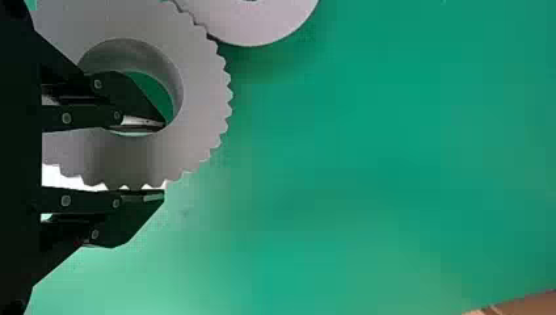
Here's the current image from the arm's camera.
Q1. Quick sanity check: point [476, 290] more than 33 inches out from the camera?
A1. Nope

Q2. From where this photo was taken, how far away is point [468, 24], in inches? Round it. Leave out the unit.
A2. 11

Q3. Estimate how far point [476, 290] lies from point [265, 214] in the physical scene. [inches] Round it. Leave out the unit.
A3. 13

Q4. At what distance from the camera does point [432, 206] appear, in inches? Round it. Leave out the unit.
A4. 13

